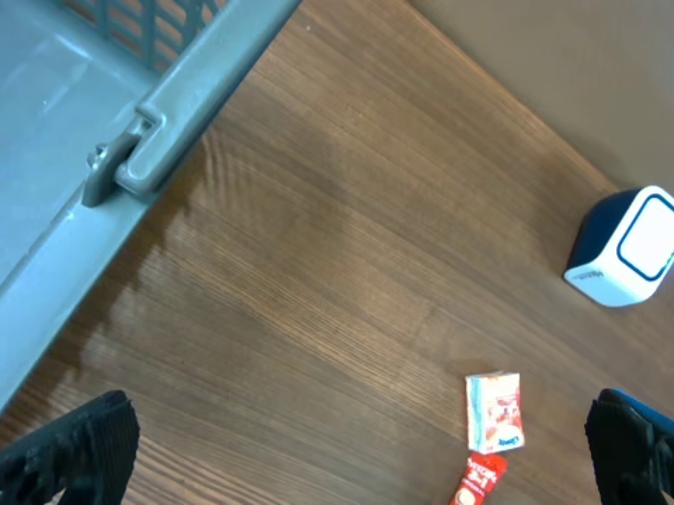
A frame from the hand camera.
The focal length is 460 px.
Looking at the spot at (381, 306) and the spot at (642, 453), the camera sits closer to the spot at (642, 453).
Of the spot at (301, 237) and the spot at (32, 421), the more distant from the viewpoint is the spot at (301, 237).
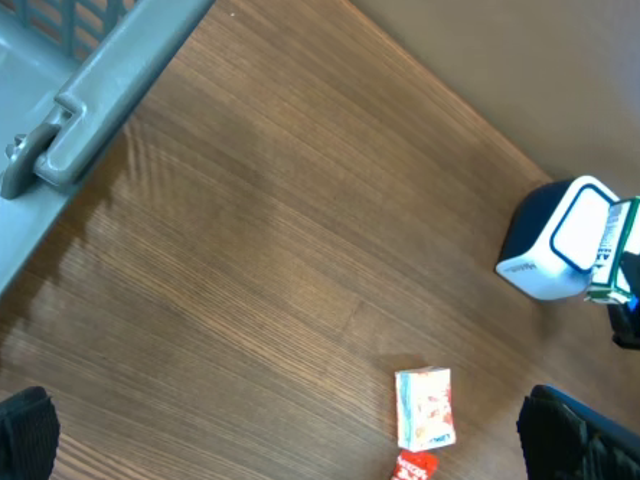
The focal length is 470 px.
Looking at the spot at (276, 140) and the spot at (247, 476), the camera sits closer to the spot at (247, 476).
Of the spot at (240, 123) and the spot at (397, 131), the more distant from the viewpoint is the spot at (397, 131).
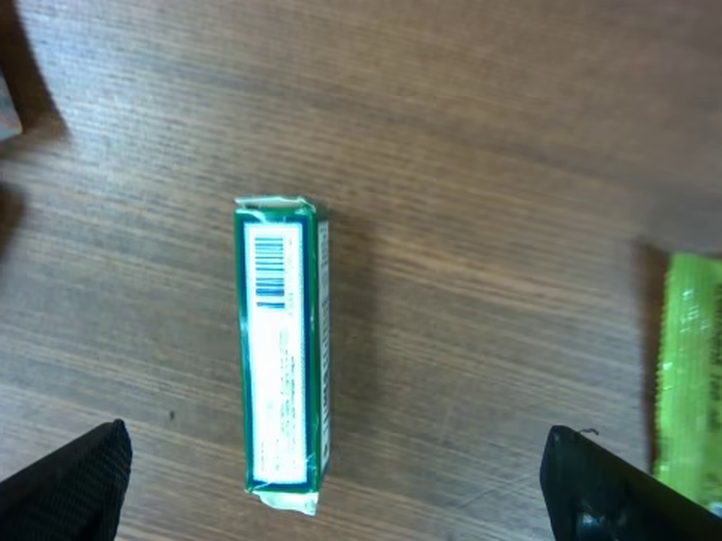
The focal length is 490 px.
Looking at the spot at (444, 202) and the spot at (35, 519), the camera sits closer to the spot at (35, 519).
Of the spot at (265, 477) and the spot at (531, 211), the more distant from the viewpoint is the spot at (531, 211).
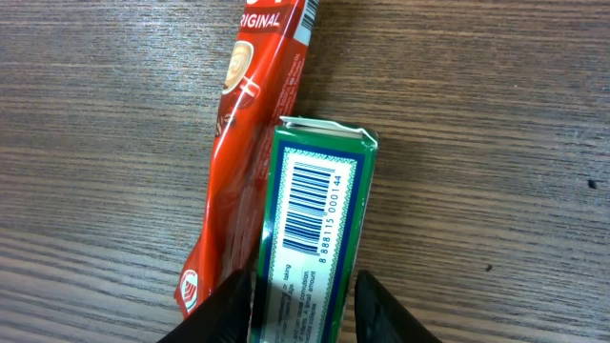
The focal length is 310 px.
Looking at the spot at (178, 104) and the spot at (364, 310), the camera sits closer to the spot at (364, 310).
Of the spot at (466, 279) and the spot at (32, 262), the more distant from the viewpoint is the spot at (32, 262).
